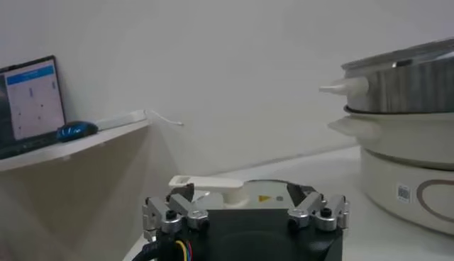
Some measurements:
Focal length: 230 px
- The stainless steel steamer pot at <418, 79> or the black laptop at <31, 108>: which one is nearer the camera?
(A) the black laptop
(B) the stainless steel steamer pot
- (B) the stainless steel steamer pot
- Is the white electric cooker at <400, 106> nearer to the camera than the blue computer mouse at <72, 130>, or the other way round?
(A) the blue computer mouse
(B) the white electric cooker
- (B) the white electric cooker
